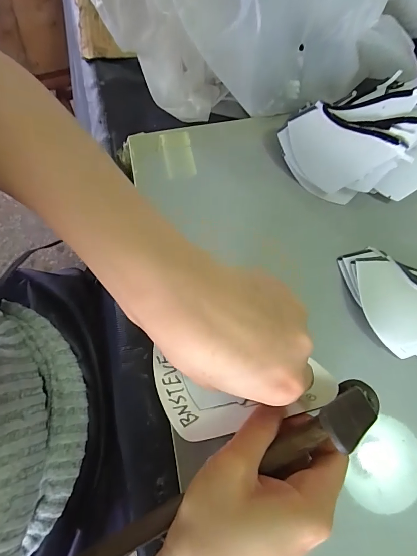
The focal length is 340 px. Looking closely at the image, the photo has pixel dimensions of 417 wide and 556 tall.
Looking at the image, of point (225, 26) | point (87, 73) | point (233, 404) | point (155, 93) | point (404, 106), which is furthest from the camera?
point (87, 73)

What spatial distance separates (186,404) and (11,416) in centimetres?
12.7

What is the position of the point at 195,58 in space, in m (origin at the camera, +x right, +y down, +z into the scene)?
(-0.012, -0.213, 0.334)

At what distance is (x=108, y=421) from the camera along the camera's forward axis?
1.257ft

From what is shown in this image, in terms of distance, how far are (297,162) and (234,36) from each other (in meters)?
0.12

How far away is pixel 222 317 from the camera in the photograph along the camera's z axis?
0.17 meters

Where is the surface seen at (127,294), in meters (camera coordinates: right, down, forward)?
(-0.040, 0.009, 0.172)

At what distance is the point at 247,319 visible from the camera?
0.551 ft

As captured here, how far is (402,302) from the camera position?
0.26 metres

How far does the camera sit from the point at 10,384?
25.8 centimetres

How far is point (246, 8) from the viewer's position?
0.28 meters

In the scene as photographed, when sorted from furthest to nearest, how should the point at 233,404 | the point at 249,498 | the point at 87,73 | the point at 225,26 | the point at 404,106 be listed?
1. the point at 87,73
2. the point at 225,26
3. the point at 404,106
4. the point at 233,404
5. the point at 249,498

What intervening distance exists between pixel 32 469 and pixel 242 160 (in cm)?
31.1

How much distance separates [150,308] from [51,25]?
32.70 inches

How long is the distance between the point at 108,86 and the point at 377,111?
0.27 meters

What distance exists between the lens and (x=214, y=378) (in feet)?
0.57

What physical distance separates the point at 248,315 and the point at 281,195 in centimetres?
18.6

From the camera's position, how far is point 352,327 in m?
0.27

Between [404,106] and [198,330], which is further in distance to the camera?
[404,106]

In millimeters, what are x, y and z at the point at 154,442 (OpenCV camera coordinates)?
(-40, 125, 257)

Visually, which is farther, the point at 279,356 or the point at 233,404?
the point at 233,404

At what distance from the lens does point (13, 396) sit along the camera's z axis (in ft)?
0.84

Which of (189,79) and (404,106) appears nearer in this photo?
(404,106)
